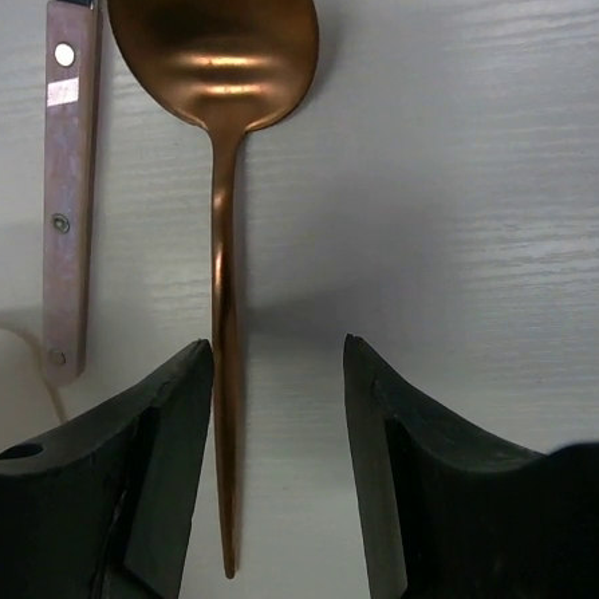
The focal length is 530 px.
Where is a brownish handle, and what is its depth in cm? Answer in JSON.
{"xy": [64, 197], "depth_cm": 15.3}
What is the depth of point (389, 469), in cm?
6.6
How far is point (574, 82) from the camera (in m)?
0.122
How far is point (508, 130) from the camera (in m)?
0.129
